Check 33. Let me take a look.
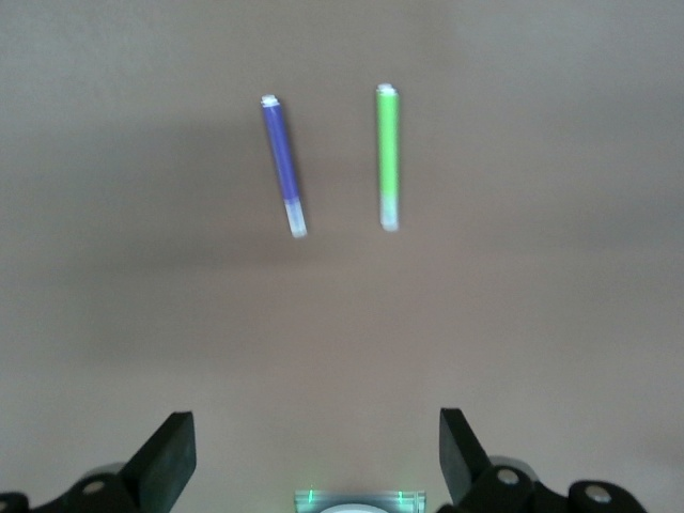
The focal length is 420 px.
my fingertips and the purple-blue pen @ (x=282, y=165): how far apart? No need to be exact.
28cm

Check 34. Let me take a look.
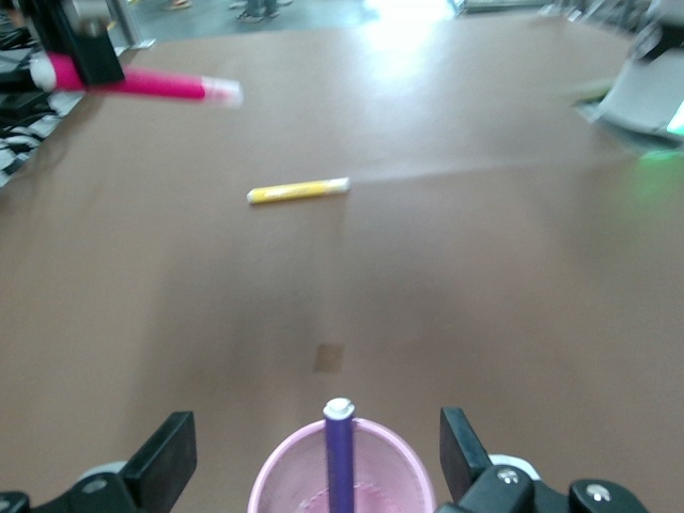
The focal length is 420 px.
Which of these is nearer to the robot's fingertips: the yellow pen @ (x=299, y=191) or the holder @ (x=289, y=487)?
The holder

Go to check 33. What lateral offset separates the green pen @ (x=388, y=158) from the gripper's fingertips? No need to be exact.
Right 5cm

